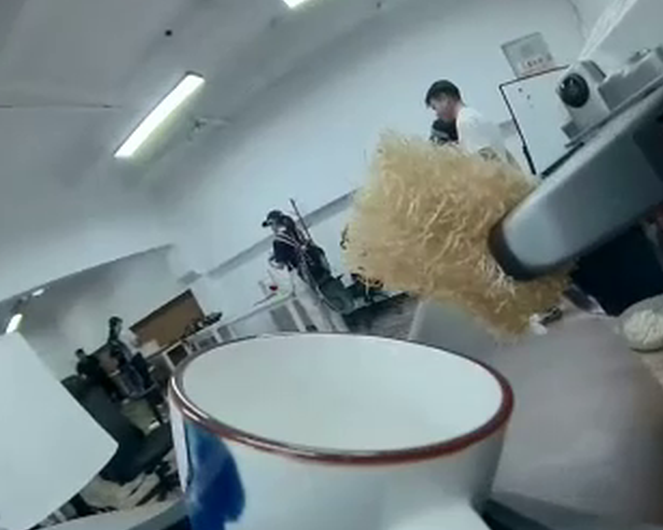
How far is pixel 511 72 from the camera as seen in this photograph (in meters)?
3.139

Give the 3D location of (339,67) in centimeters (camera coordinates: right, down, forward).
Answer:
(8.9, -229.7, 364.3)

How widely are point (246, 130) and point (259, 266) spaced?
183.2cm

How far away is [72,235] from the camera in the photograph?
3523 millimetres

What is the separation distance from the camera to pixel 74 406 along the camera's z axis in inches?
11.11

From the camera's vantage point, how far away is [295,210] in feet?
13.861

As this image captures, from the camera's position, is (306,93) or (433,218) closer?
(433,218)

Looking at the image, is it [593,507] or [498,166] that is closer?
[498,166]

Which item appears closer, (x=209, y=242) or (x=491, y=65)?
(x=491, y=65)

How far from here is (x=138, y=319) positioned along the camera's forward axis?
17.320ft

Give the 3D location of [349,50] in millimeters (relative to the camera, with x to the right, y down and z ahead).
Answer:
(209, -2480, 3563)

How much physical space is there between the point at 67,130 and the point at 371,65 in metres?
3.378

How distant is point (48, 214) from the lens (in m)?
3.308

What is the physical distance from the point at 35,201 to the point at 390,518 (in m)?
4.859

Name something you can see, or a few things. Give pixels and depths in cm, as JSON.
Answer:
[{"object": "white cup", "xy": [323, 500], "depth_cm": 3.9}]

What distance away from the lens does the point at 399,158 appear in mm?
105

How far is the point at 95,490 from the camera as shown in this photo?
7.625 ft

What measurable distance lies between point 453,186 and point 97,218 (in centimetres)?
500.9
